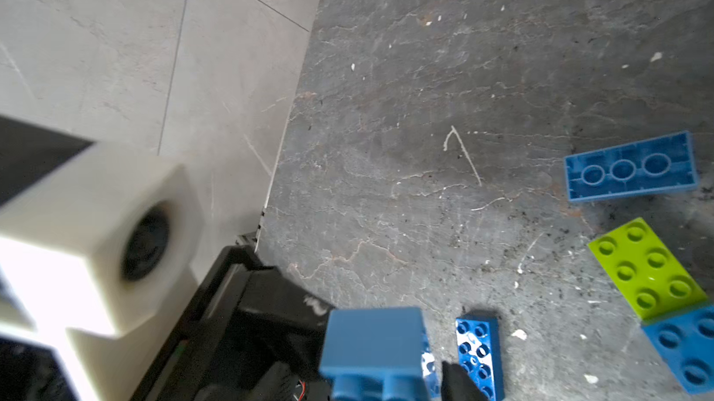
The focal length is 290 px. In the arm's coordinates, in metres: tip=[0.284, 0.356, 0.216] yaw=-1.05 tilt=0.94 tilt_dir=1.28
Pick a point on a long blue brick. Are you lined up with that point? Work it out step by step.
Long blue brick: pixel (645, 167)
Spot straight below the gripper: (543, 307)
Offset right in the picture ≈ 0.072 m
Offset up in the picture ≈ 0.091 m
Picture right, in the arm's axes = (cos(yaw), sin(yaw)) = (cos(-1.05), sin(-1.05)) = (0.498, -0.867)
Picture up, in the arm's axes = (-sin(yaw), cos(yaw)) = (0.867, 0.498)
Move = offset right * picture right + offset up * picture up = 0.072 * (0.498, -0.867) + 0.091 * (0.867, 0.498) = (0.115, -0.017) m
Goal = tip + move = (0.284, 0.356) + (0.115, -0.017) = (0.399, 0.339) m
Distance to move = sqrt(0.115^2 + (-0.017)^2) = 0.116 m
Lined up (within 0.02 m)? 0.116 >= 0.02, so no
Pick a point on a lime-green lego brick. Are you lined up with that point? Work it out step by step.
Lime-green lego brick: pixel (657, 287)
Spot straight below the gripper: (543, 307)
Offset right in the picture ≈ 0.070 m
Offset up in the picture ≈ 0.021 m
Picture right, in the arm's axes = (cos(yaw), sin(yaw)) = (cos(-1.05), sin(-1.05)) = (0.498, -0.867)
Picture up, in the arm's axes = (-sin(yaw), cos(yaw)) = (0.867, 0.498)
Move = offset right * picture right + offset up * picture up = 0.070 * (0.498, -0.867) + 0.021 * (0.867, 0.498) = (0.053, -0.050) m
Goal = tip + move = (0.284, 0.356) + (0.053, -0.050) = (0.337, 0.306) m
Distance to move = sqrt(0.053^2 + (-0.050)^2) = 0.073 m
Lined up (within 0.02 m)? 0.073 >= 0.02, so no
